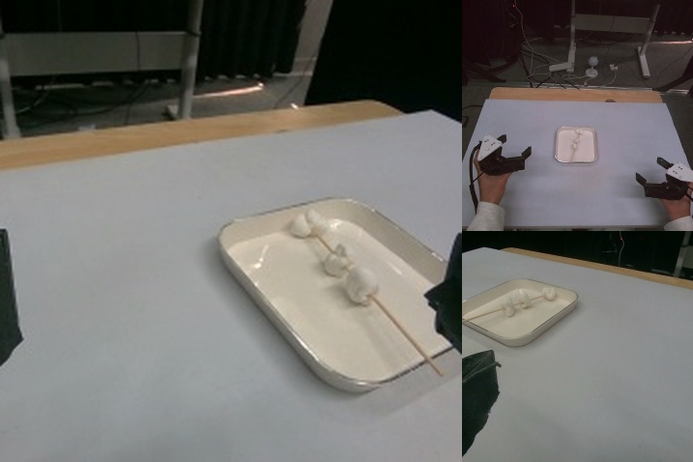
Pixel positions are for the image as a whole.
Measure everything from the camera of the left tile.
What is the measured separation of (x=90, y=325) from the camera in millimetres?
249

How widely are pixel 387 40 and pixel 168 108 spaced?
3.642ft

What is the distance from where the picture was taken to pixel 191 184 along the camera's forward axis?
393 mm

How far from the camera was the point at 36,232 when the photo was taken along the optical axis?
304 millimetres

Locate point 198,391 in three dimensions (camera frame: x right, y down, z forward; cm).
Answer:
(-1.8, 8.5, 22.9)

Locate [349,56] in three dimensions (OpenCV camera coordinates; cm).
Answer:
(35.3, -52.7, 134.7)

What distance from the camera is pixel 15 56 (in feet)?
4.898

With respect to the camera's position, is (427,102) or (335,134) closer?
(335,134)

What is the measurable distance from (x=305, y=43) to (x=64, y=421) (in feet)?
9.146

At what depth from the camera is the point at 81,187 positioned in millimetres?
358

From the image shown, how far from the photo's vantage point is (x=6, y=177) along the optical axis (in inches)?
13.82

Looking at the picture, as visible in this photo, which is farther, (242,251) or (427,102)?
(427,102)

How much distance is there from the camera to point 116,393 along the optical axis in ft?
0.717

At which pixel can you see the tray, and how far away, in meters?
(281,291), 0.299 meters

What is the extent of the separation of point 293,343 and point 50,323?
142mm

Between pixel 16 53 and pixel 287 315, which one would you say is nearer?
pixel 287 315

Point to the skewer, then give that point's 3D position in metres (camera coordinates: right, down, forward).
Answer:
[408, 337], at (0.103, 0.062, 0.264)

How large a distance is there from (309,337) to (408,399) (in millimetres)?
62

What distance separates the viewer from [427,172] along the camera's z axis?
1.612 feet
